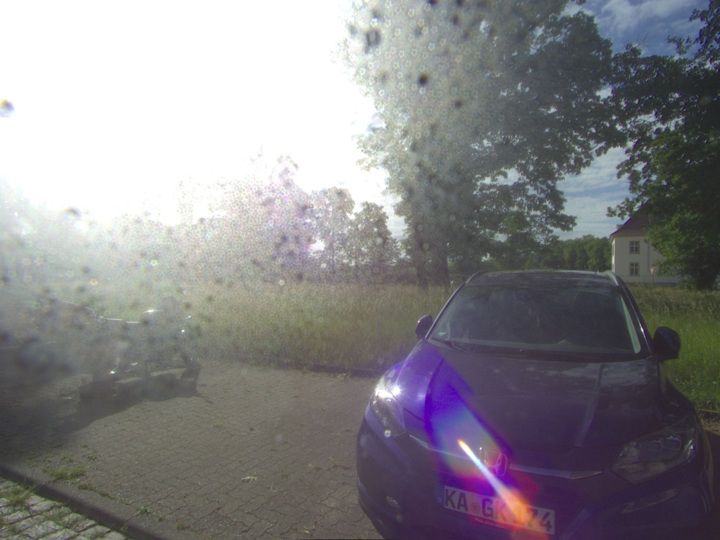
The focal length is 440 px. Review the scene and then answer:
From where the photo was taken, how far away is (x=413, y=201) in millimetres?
21938

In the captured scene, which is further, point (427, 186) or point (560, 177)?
point (560, 177)

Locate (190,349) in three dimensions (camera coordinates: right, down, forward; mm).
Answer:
(-2958, 1333, 7572)

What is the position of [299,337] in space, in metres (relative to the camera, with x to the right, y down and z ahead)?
(-1.14, 1.20, 8.16)

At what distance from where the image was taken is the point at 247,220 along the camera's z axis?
6013 centimetres

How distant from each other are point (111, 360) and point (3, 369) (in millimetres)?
2560

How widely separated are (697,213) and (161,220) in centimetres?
7280

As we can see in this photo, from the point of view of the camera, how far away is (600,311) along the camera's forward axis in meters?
3.81

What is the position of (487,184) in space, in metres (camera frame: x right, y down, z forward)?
(8.70, -5.64, 30.75)

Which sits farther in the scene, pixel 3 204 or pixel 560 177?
pixel 3 204

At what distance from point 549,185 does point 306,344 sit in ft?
70.3

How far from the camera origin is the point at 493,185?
30741 millimetres

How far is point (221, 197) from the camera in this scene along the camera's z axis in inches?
2857

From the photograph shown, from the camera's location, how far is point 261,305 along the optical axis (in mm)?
8613

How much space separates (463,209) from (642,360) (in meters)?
24.2

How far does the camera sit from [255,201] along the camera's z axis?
56.5 meters

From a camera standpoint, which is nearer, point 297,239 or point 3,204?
point 297,239

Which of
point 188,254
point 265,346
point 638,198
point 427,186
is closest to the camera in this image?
point 265,346

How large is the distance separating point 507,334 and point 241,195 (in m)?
57.4

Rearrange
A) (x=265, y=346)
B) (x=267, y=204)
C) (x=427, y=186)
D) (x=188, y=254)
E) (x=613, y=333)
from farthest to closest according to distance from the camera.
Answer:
(x=267, y=204) > (x=188, y=254) > (x=427, y=186) > (x=265, y=346) > (x=613, y=333)

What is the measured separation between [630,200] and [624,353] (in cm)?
4740

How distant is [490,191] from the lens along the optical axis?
2811 cm

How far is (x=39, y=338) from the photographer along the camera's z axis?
8.79 meters
